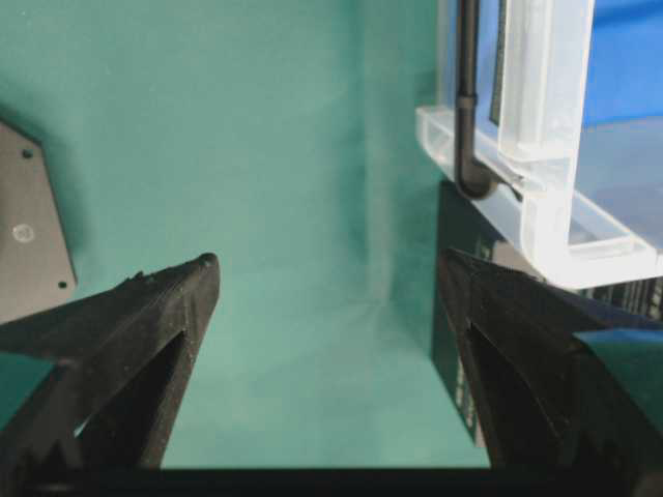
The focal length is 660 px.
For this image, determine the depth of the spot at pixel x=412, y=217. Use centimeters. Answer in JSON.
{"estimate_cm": 43}
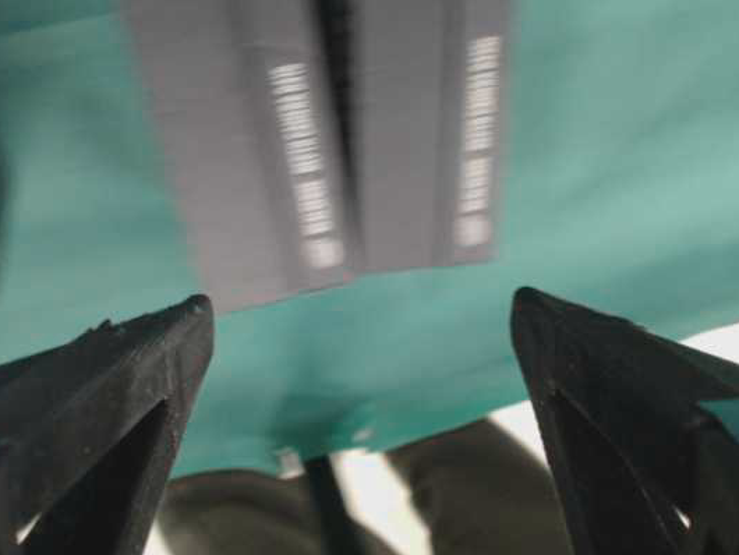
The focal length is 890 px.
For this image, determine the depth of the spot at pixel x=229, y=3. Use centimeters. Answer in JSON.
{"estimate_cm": 25}
